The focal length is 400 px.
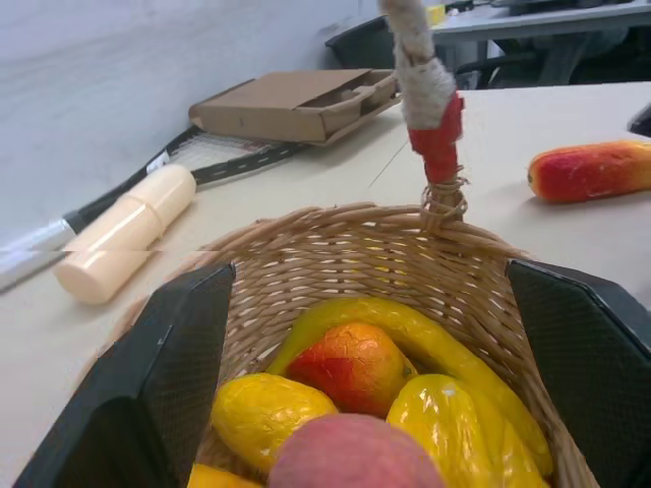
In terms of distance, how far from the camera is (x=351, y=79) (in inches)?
24.15

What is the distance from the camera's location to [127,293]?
0.397 meters

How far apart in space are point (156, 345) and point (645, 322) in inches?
3.13

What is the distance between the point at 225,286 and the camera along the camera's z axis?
9.6 cm

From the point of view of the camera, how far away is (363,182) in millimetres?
483

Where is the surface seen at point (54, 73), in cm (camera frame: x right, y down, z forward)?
(-36.2, -23.1, 53.1)

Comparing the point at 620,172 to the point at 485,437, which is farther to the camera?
the point at 620,172

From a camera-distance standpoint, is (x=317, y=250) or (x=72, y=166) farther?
(x=72, y=166)

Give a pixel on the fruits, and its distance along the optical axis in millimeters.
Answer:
[351,367], 202 millimeters

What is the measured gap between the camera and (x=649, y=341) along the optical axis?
0.061 metres

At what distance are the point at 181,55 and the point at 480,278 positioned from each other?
25.88 inches

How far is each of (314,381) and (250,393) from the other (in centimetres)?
3.3

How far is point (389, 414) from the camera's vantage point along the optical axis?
18.3 cm

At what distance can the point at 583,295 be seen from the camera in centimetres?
7.3

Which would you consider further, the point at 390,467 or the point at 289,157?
the point at 289,157

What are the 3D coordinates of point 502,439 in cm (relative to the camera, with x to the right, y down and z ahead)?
(7.3, 8.0, 16.4)

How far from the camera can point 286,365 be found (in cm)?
22.1

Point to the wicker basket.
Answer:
[356, 255]

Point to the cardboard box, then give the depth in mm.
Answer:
[296,102], 576 mm

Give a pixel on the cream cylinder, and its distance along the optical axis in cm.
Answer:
(123,239), 39.9 cm

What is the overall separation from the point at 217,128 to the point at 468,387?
626 millimetres
